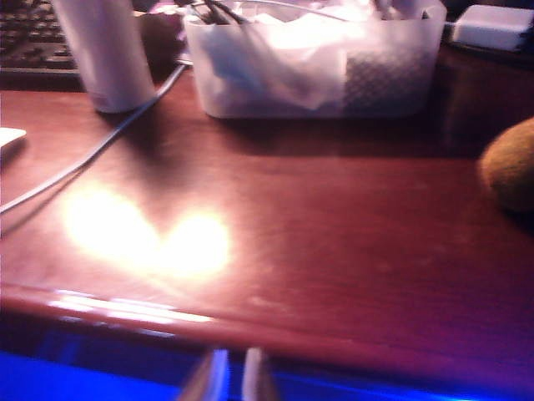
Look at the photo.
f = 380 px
- Is the box located at x=312, y=63 leftward or rightward of the gripper? Answer in JSON.
- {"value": "right"}
- Distance the end effector must still advance to come level with the box located at x=312, y=63? (in centimeters) Answer in JSON.
- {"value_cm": 27.8}
- how much distance between gripper fingers and the kiwi located at x=511, y=172
(in centimeters) Answer in JSON.
- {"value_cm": 21.0}
